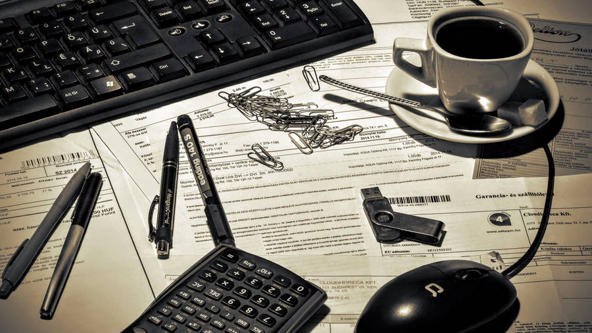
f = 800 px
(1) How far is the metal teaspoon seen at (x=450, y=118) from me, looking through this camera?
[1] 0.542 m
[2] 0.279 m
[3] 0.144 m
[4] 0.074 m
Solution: [1] 0.542 m
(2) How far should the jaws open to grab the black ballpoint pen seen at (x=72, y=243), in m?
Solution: 0.010 m.
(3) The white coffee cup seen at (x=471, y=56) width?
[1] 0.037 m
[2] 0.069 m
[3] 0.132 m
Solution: [2] 0.069 m
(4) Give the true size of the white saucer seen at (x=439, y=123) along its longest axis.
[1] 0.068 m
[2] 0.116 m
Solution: [2] 0.116 m
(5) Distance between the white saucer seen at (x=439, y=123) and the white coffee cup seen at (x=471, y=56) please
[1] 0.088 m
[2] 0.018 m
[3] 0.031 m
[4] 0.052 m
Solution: [4] 0.052 m
